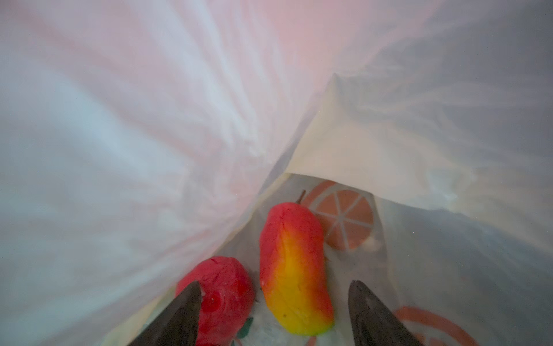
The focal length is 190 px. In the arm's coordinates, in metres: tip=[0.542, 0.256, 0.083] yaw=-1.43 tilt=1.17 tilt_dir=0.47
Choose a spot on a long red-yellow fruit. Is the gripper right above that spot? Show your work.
Long red-yellow fruit: pixel (292, 275)
Going straight down, the gripper lands at: (310, 294)
Error right in the picture ≈ -0.008 m
Error up in the picture ≈ 0.009 m
Picture right, in the arm's axes = (cos(yaw), sin(yaw)) = (cos(-1.43), sin(-1.43)) = (0.140, -0.990)
Picture up, in the arm's axes = (-sin(yaw), cos(yaw)) = (0.990, 0.140)
Move = error right × picture right + error up × picture up = -0.008 × (0.140, -0.990) + 0.009 × (0.990, 0.140) = (0.008, 0.009) m
Target = tip + move = (0.542, 0.256) + (0.008, 0.009) = (0.550, 0.265) m
Length of the move = √(0.008² + 0.009²) = 0.012 m
Lined up (within 0.02 m)? 0.012 < 0.02, so yes
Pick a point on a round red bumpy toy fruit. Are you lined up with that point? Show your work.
Round red bumpy toy fruit: pixel (221, 275)
Going straight down, the gripper lands at: (310, 294)
Error right in the picture ≈ -0.063 m
Error up in the picture ≈ 0.013 m
Picture right, in the arm's axes = (cos(yaw), sin(yaw)) = (cos(-1.43), sin(-1.43)) = (0.140, -0.990)
Picture up, in the arm's axes = (-sin(yaw), cos(yaw)) = (0.990, 0.140)
Move = error right × picture right + error up × picture up = -0.063 × (0.140, -0.990) + 0.013 × (0.990, 0.140) = (0.004, 0.064) m
Target = tip + move = (0.542, 0.256) + (0.004, 0.064) = (0.546, 0.320) m
Length of the move = √(0.004² + 0.064²) = 0.064 m
Lined up (within 0.02 m)? 0.064 ≥ 0.02, so no
